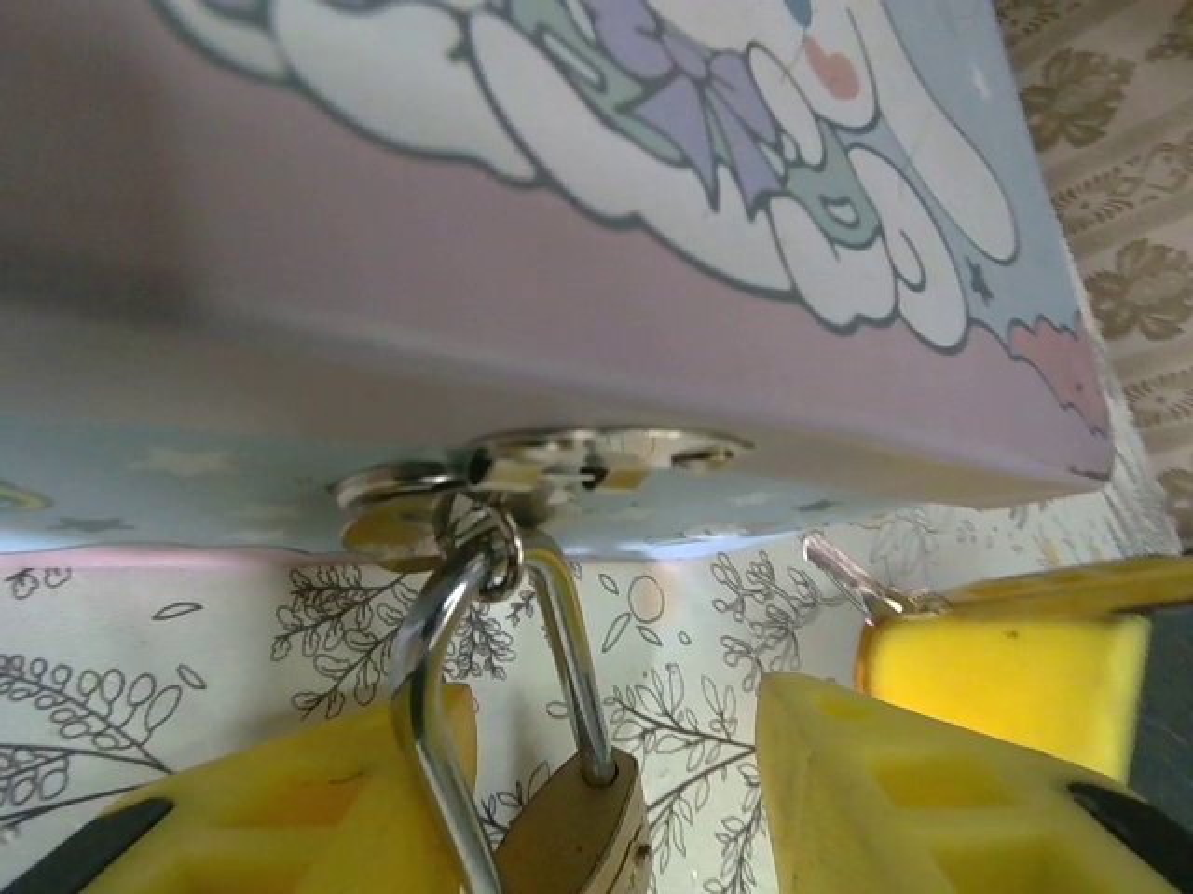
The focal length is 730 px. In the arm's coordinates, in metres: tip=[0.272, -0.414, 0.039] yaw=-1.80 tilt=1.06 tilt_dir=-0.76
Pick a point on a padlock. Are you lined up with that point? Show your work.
Padlock: pixel (575, 844)
Spot straight below the gripper: (509, 720)
Offset right in the picture ≈ -0.001 m
Offset up in the picture ≈ -0.016 m
Picture right, in the arm's axes = (cos(yaw), sin(yaw)) = (cos(-1.80), sin(-1.80)) = (-0.227, -0.974)
Picture up, in the arm's axes = (-sin(yaw), cos(yaw)) = (0.974, -0.227)
Move = offset right × picture right + offset up × picture up = -0.001 × (-0.227, -0.974) + (-0.016) × (0.974, -0.227) = (-0.015, 0.005) m
Target = tip + move = (0.272, -0.414) + (-0.015, 0.005) = (0.257, -0.409) m
Length of the move = √((-0.015)² + 0.005²) = 0.016 m
Lined up (within 0.02 m)? 0.016 < 0.02, so yes
